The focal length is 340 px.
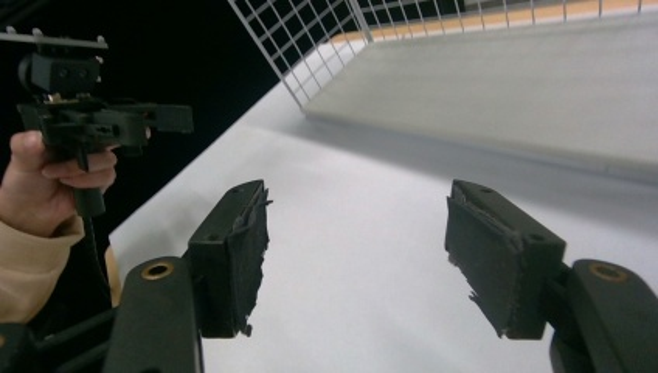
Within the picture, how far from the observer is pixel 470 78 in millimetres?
312

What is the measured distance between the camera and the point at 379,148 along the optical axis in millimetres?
336

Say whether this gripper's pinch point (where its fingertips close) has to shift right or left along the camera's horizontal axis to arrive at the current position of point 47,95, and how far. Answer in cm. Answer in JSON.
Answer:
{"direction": "left", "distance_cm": 26.2}

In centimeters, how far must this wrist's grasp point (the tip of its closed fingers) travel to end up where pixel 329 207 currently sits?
20.2

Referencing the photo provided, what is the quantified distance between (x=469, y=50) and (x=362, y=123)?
0.431 feet

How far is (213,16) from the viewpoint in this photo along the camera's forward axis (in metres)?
1.065

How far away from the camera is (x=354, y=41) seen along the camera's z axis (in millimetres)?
550

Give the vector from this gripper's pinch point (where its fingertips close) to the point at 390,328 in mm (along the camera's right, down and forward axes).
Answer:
(29, 82, 96)

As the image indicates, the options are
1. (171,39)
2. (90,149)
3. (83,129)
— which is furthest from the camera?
(171,39)

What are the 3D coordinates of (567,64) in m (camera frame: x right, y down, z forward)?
(0.187, -0.095, 0.263)

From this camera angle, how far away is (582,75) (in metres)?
0.247

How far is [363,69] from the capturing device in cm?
44.3

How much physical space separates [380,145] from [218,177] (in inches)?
9.63

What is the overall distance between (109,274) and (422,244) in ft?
1.385

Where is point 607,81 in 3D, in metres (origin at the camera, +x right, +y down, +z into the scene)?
(0.194, -0.072, 0.232)

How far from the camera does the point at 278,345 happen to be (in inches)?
9.47

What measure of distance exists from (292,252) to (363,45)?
344 mm

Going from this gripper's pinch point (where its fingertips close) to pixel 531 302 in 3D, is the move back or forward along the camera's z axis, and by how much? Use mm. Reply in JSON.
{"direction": "back", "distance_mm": 45}

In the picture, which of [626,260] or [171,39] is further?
[171,39]

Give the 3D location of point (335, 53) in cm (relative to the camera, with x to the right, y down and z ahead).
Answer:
(1.2, -20.9, 53.2)

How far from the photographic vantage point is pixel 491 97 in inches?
11.06

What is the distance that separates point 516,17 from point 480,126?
16.4 cm

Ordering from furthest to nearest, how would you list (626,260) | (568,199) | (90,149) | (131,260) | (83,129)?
(131,260)
(90,149)
(83,129)
(568,199)
(626,260)

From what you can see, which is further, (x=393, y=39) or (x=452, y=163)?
(x=393, y=39)

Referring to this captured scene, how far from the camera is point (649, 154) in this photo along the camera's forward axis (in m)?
0.184

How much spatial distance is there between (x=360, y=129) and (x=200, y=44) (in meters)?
0.912

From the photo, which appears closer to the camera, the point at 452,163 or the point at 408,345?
the point at 408,345
